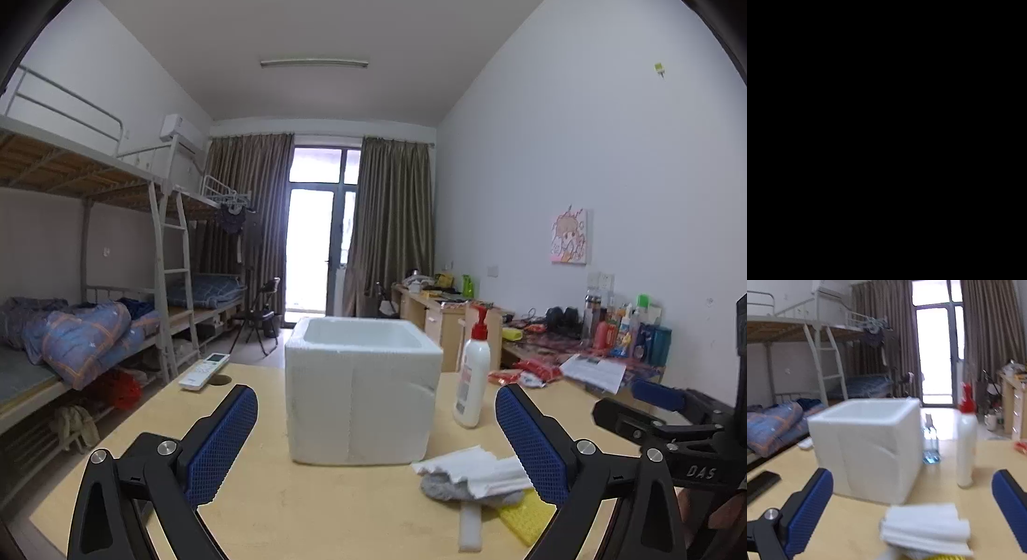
Point (776, 291) appears at a camera distance of 2.29 m.
From the lens, point (925, 483) is about 0.41 m away.
Between the black phone at (753, 490) and point (899, 414), the one that comes first in depth is point (899, 414).
Between point (798, 386) and the white foam box at (868, 449), the one that lies farther from the camera is point (798, 386).
Comparing point (852, 376) and point (901, 512), the more distant object is point (852, 376).
